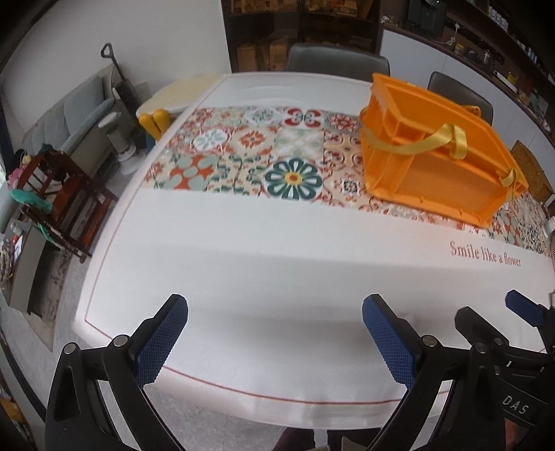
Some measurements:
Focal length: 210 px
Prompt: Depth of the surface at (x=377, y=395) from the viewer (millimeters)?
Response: 176 mm

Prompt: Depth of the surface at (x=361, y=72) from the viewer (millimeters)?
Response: 543 mm

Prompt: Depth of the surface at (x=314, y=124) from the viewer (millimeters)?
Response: 408 mm

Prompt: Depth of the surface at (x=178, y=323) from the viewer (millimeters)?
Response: 96 mm

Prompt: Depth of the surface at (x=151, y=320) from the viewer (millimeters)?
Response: 80 mm

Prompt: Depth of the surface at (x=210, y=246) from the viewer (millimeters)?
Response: 280 mm

